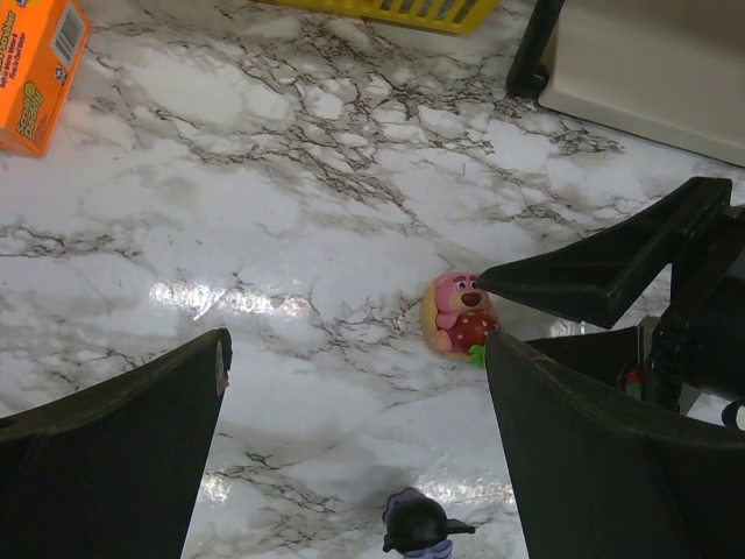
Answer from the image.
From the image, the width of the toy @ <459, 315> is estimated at 5.2 cm.
